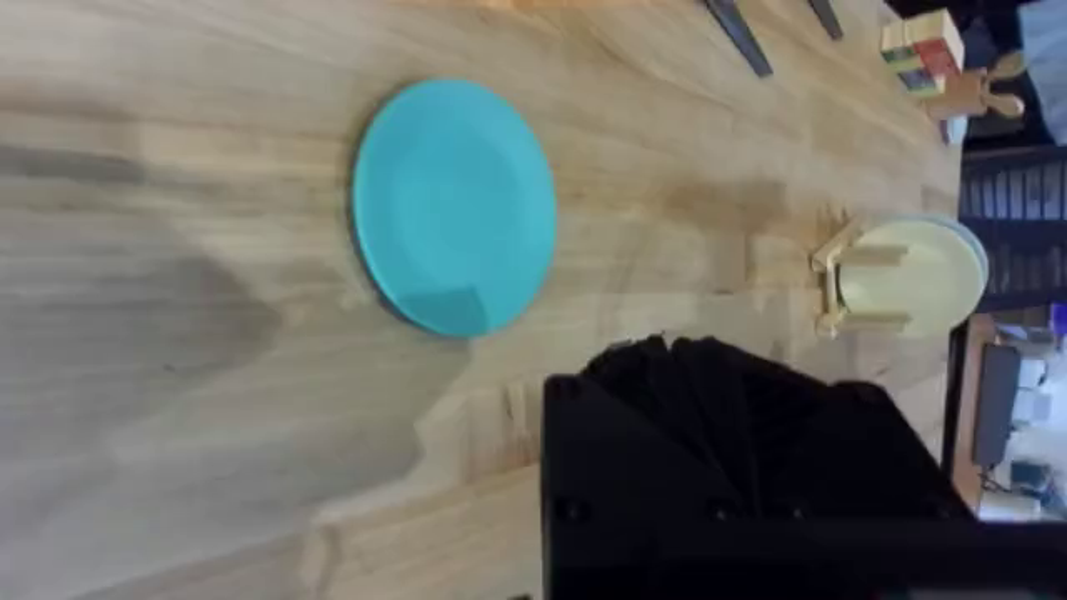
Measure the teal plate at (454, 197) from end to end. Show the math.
True size ~ 11.5 cm
Edges: (453, 80), (453, 335)
Apparent size = 335 - 80 = 255 px
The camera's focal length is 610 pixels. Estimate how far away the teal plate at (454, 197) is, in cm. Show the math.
Depth = focal length * true size / apparent size = 610 * 11.5 / 255 = 27.5 cm
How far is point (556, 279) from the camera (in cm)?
33.6
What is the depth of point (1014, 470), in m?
2.165
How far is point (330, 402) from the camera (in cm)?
24.8
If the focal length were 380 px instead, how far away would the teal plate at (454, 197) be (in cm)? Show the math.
Depth = focal length * true size / apparent size = 380 * 11.5 / 255 = 17.1 cm
